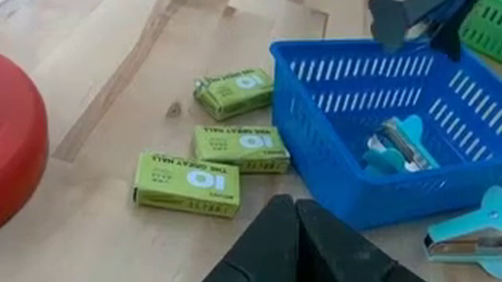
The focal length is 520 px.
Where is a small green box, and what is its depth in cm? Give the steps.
Position in the image: (180, 183)
Edge pixels: (137, 177), (240, 193)
Span in the image = sqrt((240 - 137)^2 + (193 - 177)^2) = 104 px
Real span: about 6.0 cm
Distance from the camera = focal length * real span / span in the image = 520 * 6.0 / 104 = 30.0 cm
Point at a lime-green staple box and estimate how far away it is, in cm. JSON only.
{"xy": [233, 93], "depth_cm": 36.4}
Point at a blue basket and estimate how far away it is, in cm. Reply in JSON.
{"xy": [347, 85], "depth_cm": 36.9}
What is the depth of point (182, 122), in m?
0.35
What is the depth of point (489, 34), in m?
0.53
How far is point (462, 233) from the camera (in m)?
0.31
